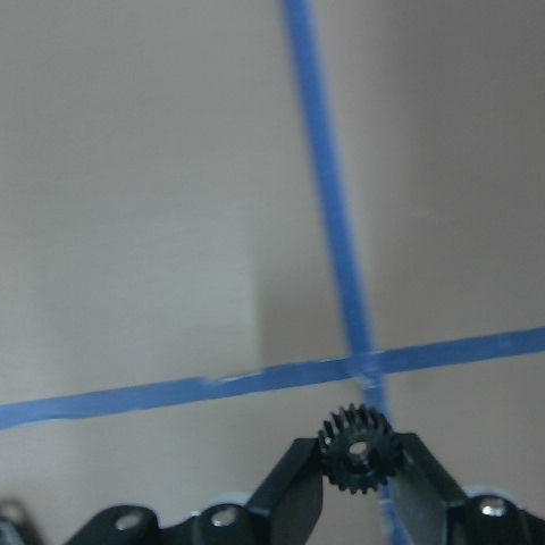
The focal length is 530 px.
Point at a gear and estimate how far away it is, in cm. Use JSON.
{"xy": [358, 439], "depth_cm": 14.2}
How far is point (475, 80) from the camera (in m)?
0.194
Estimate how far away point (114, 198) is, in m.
0.200
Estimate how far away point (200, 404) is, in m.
0.212
